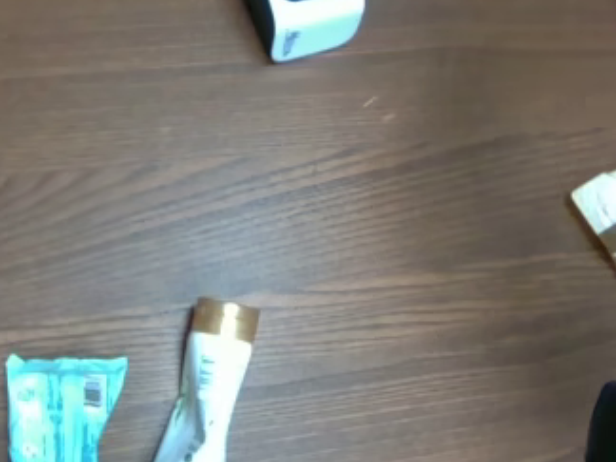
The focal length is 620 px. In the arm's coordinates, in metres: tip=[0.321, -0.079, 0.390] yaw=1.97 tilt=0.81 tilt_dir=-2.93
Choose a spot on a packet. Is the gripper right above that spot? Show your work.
Packet: pixel (227, 320)
Spot straight below the gripper: (147, 413)
Offset right in the picture ≈ 0.055 m
Offset up in the picture ≈ 0.068 m
Picture right, in the arm's axes = (cos(yaw), sin(yaw)) = (cos(1.97), sin(1.97)) = (-0.389, 0.921)
Picture up, in the arm's axes = (-sin(yaw), cos(yaw)) = (-0.921, -0.389)
Move = offset right × picture right + offset up × picture up = 0.055 × (-0.389, 0.921) + 0.068 × (-0.921, -0.389) = (-0.084, 0.024) m
New position = tip + move = (0.321, -0.079) + (-0.084, 0.024) = (0.237, -0.055) m
Length of the move = √((-0.084)² + 0.024²) = 0.087 m
Lined up (within 0.02 m)? 0.087 ≥ 0.02, so no
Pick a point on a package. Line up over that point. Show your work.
Package: pixel (63, 392)
Spot straight below the gripper: (147, 413)
Offset right in the picture ≈ -0.060 m
Offset up in the picture ≈ 0.014 m
Picture right, in the arm's axes = (cos(yaw), sin(yaw)) = (cos(1.97), sin(1.97)) = (-0.389, 0.921)
Picture up, in the arm's axes = (-sin(yaw), cos(yaw)) = (-0.921, -0.389)
Move = offset right × picture right + offset up × picture up = -0.060 × (-0.389, 0.921) + 0.014 × (-0.921, -0.389) = (0.010, -0.061) m
New position = tip + move = (0.321, -0.079) + (0.010, -0.061) = (0.331, -0.140) m
Length of the move = √(0.010² + (-0.061)²) = 0.062 m
Already lined up (within 0.02 m)? 0.062 ≥ 0.02, so no
